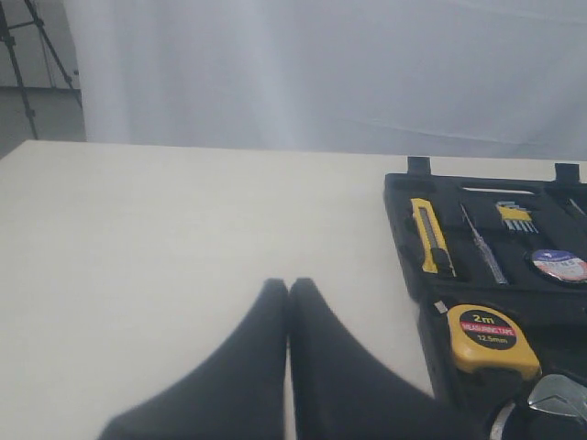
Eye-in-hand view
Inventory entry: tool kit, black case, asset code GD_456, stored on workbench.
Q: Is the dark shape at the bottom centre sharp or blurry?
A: Blurry
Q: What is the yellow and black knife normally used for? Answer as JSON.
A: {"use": "cutting things"}
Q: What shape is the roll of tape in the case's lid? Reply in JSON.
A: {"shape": "round"}
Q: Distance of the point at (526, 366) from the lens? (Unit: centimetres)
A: 30.5
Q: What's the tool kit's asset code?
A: GD_456
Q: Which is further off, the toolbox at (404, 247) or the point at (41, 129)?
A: point at (41, 129)
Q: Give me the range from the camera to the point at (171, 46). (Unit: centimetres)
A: 87.4
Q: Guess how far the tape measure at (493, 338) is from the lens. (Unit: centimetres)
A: 32.1
